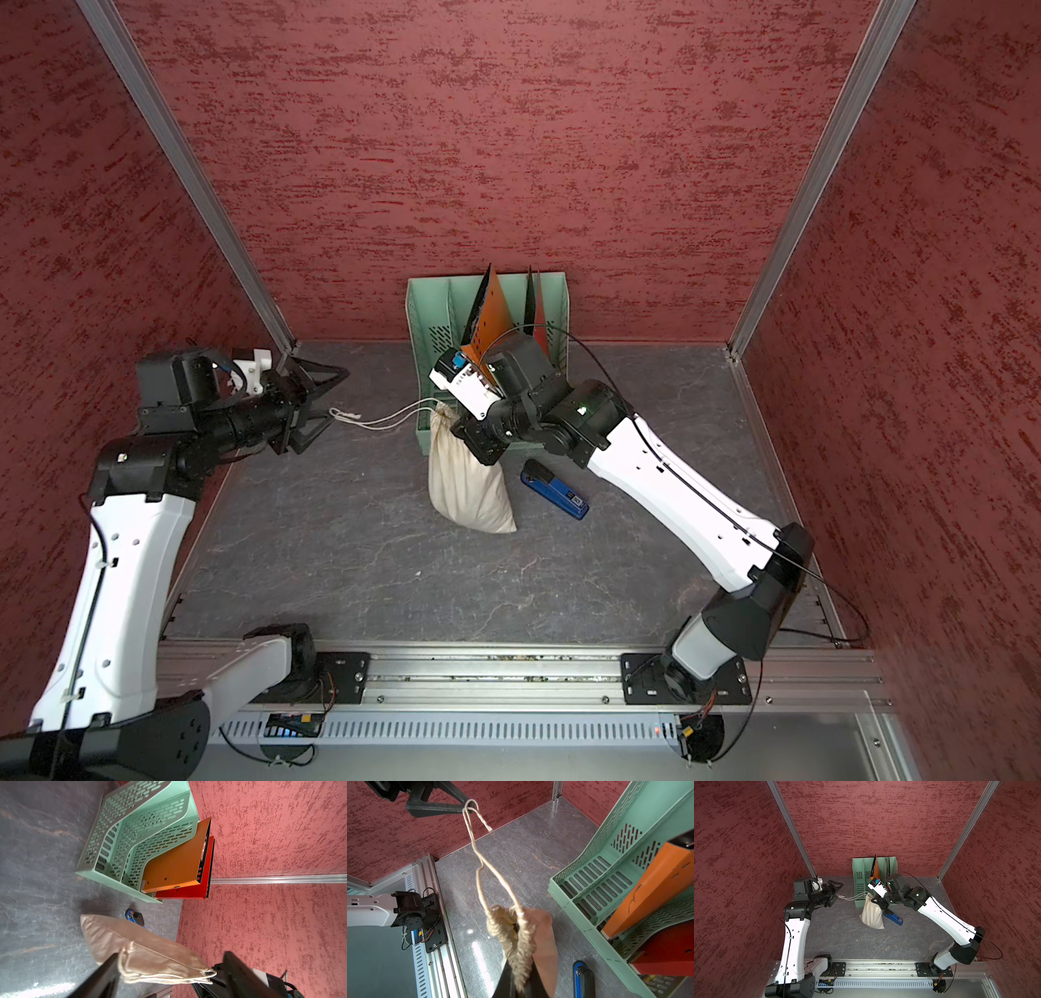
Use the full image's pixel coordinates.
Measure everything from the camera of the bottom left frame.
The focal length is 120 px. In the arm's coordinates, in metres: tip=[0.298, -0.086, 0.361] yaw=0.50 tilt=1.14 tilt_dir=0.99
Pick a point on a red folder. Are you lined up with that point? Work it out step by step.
Red folder: pixel (187, 891)
Going straight down, the gripper lands at: (25, 912)
Offset right in the picture ~ 0.308 m
Offset up in the picture ~ 0.032 m
Picture right, in the arm's axes = (cos(yaw), sin(yaw)) = (cos(0.50), sin(0.50)) = (0.878, 0.479)
Picture up, in the arm's axes = (-sin(yaw), cos(yaw)) = (-0.479, 0.878)
Move = offset right * picture right + offset up * picture up = 0.308 * (0.878, 0.479) + 0.032 * (-0.479, 0.878) = (0.255, 0.176) m
Goal = tip + move = (0.298, -0.086) + (0.255, 0.176) = (0.553, 0.090) m
Distance to move = sqrt(0.255**2 + 0.176**2) = 0.310 m
Lined up (within 0.02 m)? 0.310 >= 0.02, so no
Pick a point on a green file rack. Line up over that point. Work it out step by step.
Green file rack: pixel (131, 828)
Going straight down, the gripper lands at: (25, 912)
Offset right in the picture ~ 0.228 m
Offset up in the picture ~ 0.238 m
Picture right, in the arm's axes = (cos(yaw), sin(yaw)) = (cos(0.50), sin(0.50)) = (0.878, 0.479)
Picture up, in the arm's axes = (-sin(yaw), cos(yaw)) = (-0.479, 0.878)
Move = offset right * picture right + offset up * picture up = 0.228 * (0.878, 0.479) + 0.238 * (-0.479, 0.878) = (0.086, 0.318) m
Goal = tip + move = (0.298, -0.086) + (0.086, 0.318) = (0.384, 0.232) m
Distance to move = sqrt(0.086**2 + 0.318**2) = 0.329 m
Lined up before moving (within 0.02 m)? 0.329 >= 0.02, so no
